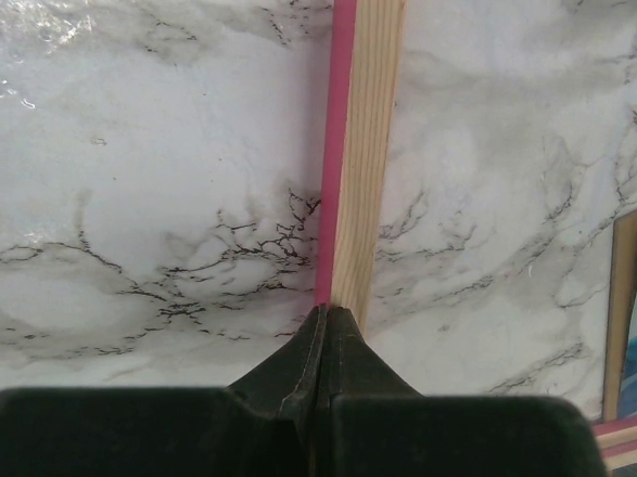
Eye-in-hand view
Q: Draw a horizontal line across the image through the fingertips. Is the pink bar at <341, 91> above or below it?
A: above
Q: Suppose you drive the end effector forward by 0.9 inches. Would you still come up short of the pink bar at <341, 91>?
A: yes
